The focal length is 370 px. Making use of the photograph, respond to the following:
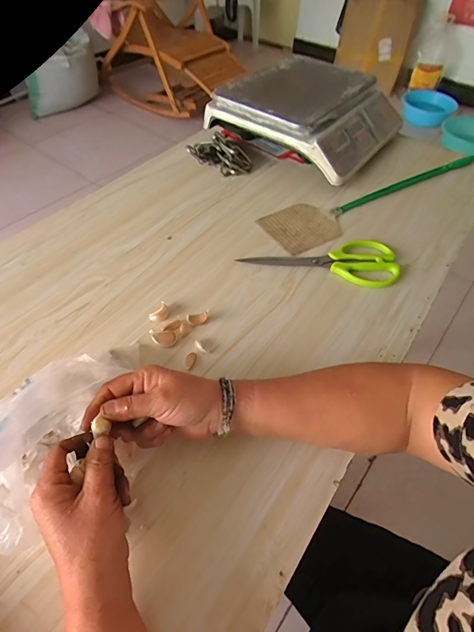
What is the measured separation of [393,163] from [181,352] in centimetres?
64.0

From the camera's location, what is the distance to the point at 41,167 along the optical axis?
1.90 m

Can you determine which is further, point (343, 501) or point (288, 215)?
point (343, 501)

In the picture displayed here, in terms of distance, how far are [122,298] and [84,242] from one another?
13.9 cm

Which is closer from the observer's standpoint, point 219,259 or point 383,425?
point 383,425

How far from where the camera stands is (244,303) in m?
0.52

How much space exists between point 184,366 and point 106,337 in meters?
0.11

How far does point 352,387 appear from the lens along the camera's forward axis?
14.43 inches

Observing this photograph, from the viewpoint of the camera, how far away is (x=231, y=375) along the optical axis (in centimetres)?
46.2

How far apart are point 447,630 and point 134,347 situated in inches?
15.31

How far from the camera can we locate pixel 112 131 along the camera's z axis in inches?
90.28

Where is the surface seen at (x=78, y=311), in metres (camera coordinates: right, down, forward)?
(-0.217, -0.007, 0.505)

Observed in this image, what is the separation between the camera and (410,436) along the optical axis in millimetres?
375

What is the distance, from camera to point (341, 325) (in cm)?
51.1

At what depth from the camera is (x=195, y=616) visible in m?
0.32

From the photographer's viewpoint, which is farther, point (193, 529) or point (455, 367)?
point (455, 367)

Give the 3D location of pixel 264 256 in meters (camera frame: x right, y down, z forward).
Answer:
(0.043, -0.092, 0.576)

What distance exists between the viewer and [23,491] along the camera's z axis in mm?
327

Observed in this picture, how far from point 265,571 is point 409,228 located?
56.3cm

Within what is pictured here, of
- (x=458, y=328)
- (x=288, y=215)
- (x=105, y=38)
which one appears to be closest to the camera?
(x=288, y=215)

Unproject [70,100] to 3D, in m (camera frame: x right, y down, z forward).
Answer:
(-1.009, -1.304, 2.234)

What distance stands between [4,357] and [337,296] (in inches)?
17.62

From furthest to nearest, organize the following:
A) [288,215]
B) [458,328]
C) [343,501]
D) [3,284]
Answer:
1. [458,328]
2. [343,501]
3. [288,215]
4. [3,284]
